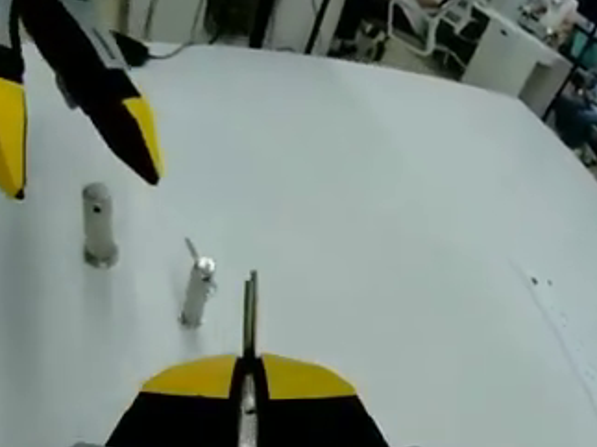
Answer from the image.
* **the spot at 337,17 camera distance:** 205.8 cm
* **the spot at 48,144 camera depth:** 30.6 cm
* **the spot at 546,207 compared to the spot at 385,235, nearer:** The spot at 385,235
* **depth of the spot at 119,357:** 21.6 cm
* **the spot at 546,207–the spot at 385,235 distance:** 36.9 cm
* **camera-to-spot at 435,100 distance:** 66.8 cm
